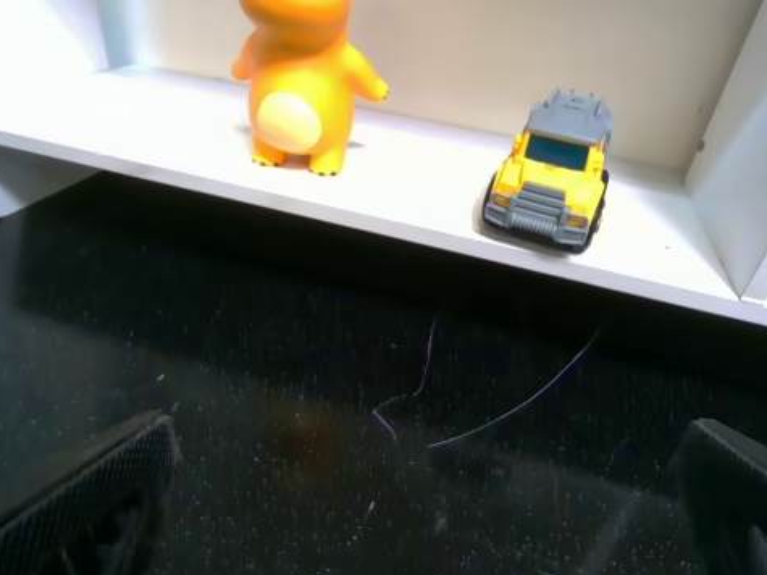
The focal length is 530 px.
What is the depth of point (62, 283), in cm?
36.6
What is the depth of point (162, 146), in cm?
35.4
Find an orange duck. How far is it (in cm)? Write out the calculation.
Location: (302, 81)
Edges: (251, 88), (386, 88)
Size in the image = 386 - 251 = 135 px
True size: about 8.3 cm
Depth = focal length * true size / size in the image = 530 * 8.3 / 135 = 32.6 cm
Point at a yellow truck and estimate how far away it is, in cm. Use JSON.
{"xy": [549, 162], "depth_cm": 28.2}
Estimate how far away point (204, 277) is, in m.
0.389
